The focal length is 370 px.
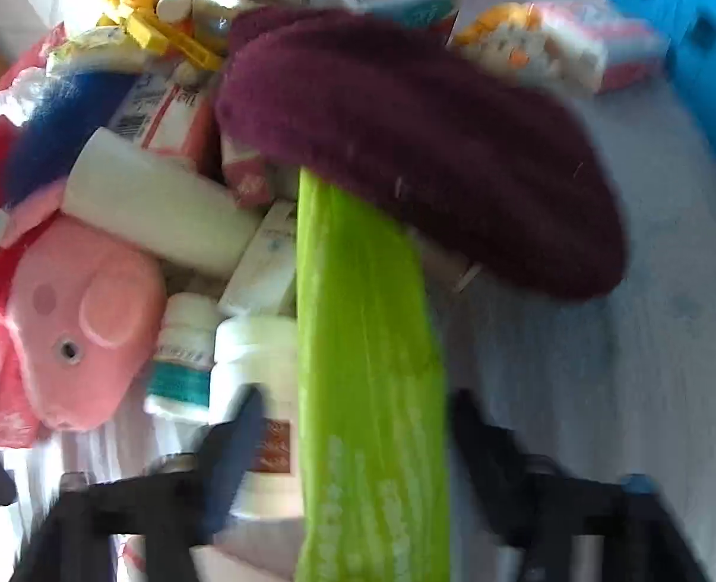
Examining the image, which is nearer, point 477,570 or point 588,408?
point 477,570

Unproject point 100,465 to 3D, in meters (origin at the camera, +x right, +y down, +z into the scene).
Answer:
(-0.164, 0.110, 0.169)

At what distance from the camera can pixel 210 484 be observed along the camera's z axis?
0.070 meters

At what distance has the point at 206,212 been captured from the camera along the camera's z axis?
0.168 m

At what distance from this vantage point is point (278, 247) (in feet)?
0.578

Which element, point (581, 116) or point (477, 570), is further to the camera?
point (581, 116)

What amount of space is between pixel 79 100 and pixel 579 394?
345 mm

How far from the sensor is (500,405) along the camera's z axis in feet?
0.553

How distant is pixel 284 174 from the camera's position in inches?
6.91

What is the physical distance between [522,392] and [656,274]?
13.9cm

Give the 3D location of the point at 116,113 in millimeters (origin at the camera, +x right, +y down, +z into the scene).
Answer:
(-143, -107, 163)

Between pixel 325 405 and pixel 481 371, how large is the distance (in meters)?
0.113

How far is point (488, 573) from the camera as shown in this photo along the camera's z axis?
0.424 feet

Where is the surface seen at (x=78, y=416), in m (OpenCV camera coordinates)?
(-0.148, 0.065, 0.143)

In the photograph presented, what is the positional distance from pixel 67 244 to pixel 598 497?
0.747 ft

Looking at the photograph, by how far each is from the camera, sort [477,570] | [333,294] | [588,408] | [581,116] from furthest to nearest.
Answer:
1. [581,116]
2. [588,408]
3. [477,570]
4. [333,294]

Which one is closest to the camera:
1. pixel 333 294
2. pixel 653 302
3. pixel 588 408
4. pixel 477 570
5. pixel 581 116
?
pixel 333 294

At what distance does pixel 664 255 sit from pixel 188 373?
12.43 inches

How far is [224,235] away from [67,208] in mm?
87

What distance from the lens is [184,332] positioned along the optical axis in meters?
0.173

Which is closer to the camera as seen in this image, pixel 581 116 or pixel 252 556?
pixel 252 556

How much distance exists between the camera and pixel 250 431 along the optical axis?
103 millimetres

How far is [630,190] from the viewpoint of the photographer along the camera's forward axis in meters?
0.223
